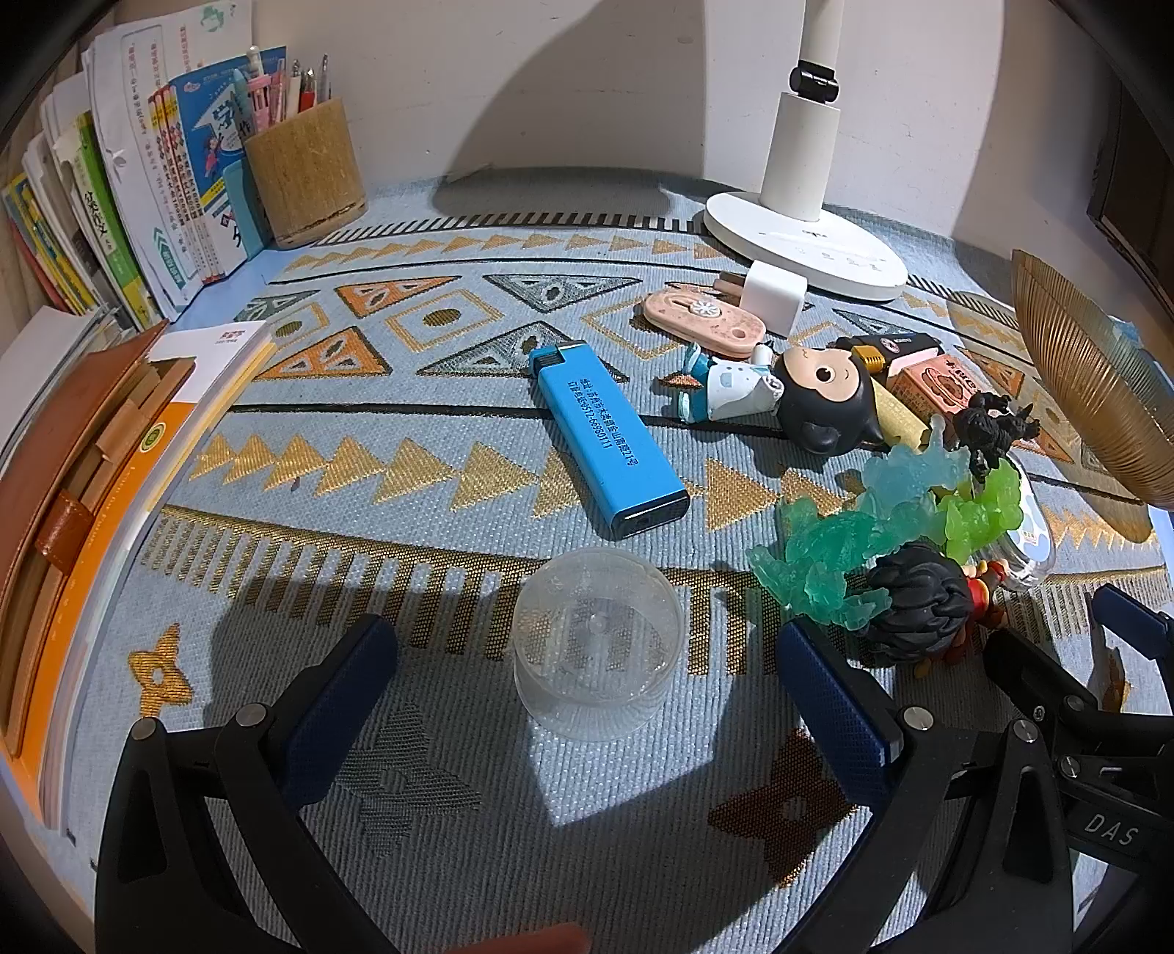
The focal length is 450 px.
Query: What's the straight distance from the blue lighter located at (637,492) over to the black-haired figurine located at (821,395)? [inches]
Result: 2.6 inches
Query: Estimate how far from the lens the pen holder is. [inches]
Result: 9.5 inches
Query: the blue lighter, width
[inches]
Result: 1.0 inches
